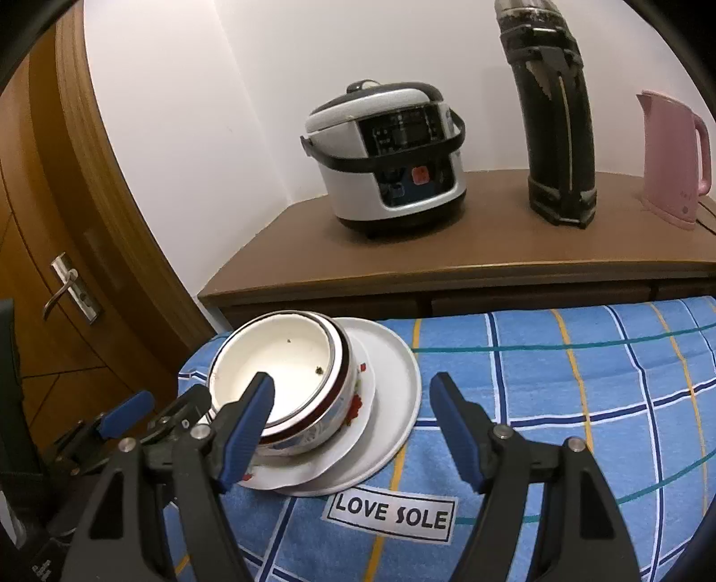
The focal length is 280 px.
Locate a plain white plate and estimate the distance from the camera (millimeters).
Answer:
(394, 371), 254 millimeters

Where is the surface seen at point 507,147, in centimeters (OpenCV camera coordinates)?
(35.7, -35.9, 46.7)

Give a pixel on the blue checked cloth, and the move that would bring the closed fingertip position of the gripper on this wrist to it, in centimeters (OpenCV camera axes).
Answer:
(559, 380), offset (18.2, 2.8, 5.3)

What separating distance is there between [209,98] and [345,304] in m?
0.532

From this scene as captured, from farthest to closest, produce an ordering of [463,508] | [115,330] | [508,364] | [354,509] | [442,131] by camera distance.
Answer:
[115,330] > [442,131] > [508,364] > [354,509] > [463,508]

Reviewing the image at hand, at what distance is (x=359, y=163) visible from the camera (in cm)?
28.8

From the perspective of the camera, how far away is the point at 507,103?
0.398 m

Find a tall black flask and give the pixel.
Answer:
[559,115]

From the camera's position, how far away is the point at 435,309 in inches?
12.53

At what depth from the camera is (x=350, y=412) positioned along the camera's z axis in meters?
0.201

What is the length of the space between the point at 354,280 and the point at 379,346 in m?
0.086

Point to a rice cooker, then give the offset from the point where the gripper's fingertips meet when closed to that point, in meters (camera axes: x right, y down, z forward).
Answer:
[389, 161], offset (0.045, -0.203, 0.153)

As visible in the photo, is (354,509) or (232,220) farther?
(232,220)

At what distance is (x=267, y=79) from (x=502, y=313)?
0.706 m

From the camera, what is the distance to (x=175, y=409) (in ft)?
0.401

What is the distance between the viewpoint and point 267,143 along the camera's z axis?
600 millimetres

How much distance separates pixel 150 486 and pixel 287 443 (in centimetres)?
10.2

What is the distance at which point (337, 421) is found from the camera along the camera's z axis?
0.174 meters

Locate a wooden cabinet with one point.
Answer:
[447, 255]

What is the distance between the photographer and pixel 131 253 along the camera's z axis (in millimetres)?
306

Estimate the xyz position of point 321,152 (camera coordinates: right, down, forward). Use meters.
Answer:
(-0.035, -0.194, 0.306)

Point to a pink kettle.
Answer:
(671, 161)
